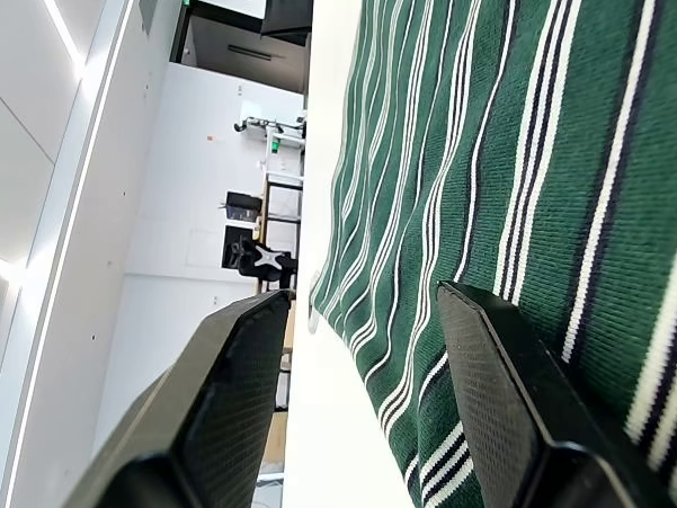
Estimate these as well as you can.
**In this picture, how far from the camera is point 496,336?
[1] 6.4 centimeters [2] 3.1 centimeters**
1

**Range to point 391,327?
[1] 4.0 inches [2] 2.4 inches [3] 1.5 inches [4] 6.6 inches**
4

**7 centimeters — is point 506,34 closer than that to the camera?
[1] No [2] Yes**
1

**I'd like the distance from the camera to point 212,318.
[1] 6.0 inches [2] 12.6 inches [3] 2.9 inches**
3

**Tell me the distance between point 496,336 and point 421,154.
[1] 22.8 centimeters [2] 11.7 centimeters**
2

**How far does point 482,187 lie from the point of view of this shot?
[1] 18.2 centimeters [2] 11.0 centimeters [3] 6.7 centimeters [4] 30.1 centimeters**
2

